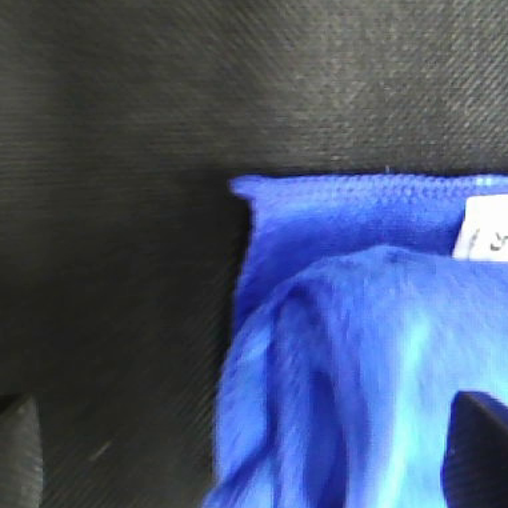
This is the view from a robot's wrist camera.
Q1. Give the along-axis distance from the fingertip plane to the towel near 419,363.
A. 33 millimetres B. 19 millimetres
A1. B.

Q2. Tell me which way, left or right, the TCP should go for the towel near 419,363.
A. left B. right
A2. B.

